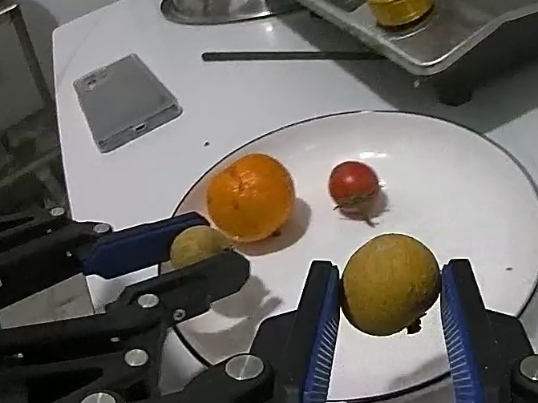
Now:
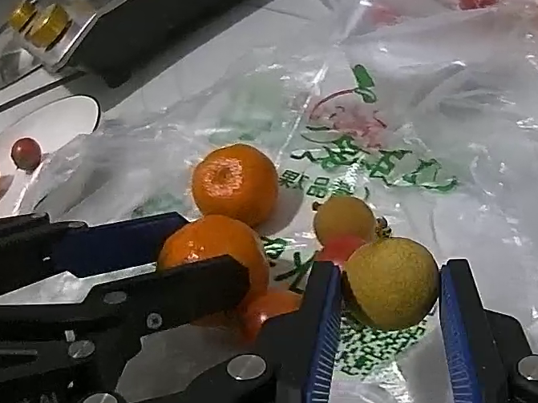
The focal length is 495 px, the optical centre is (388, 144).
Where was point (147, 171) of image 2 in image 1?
out of view
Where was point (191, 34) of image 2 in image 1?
out of view
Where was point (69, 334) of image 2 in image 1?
on the gripper
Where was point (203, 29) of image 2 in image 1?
out of view
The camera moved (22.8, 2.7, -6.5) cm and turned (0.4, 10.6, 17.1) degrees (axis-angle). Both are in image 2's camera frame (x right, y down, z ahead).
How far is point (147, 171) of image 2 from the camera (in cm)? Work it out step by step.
Same point in image 1: out of view, so can't triangulate
Depth: about 26.5 cm
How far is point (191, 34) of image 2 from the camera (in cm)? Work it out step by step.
Same point in image 1: out of view, so can't triangulate
Depth: about 46.5 cm
